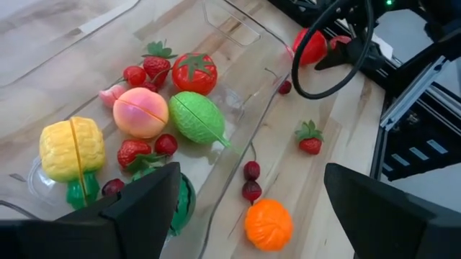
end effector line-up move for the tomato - left by 5.4 centimetres / up by 2.8 centimetres
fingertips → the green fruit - 14.6 centimetres
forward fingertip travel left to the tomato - 17.4 centimetres
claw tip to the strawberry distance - 23.0 centimetres
